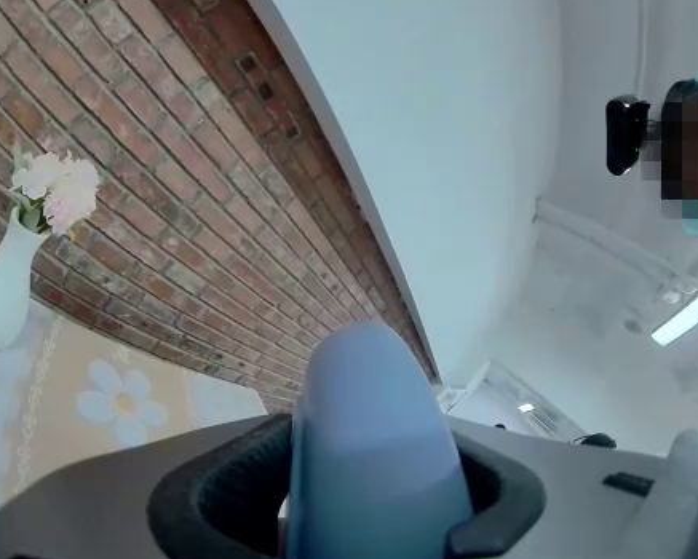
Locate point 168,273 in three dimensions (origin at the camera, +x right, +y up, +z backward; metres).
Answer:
(-0.490, 0.022, -0.570)

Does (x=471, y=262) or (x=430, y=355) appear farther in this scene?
(x=430, y=355)

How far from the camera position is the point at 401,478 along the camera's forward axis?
2.61 inches

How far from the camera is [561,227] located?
1.795 metres

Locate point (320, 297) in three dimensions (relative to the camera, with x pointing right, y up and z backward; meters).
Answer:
(-0.117, -0.074, -0.975)

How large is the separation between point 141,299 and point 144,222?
0.718 ft

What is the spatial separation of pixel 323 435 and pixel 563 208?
2652mm

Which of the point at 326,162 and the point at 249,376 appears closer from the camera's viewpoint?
the point at 326,162

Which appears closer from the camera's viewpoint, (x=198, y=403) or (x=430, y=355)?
(x=198, y=403)

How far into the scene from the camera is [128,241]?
0.472 meters

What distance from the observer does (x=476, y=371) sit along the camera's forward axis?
151.10 inches

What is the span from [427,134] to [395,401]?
32.05 inches

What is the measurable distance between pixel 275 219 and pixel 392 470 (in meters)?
0.711

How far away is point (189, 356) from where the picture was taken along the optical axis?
28.44 inches

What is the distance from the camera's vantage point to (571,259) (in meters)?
2.262

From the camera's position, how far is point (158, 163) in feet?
1.456

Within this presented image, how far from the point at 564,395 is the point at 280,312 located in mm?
4696

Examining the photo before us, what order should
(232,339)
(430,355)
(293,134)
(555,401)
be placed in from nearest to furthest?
(293,134) < (232,339) < (430,355) < (555,401)

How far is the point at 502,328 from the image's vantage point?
3.790 meters

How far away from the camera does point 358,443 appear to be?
0.077 metres

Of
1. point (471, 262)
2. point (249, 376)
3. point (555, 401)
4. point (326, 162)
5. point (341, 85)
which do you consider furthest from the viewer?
point (555, 401)

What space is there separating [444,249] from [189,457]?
119.6cm

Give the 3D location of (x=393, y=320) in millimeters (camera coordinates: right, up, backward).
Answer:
(280, -254, -1476)
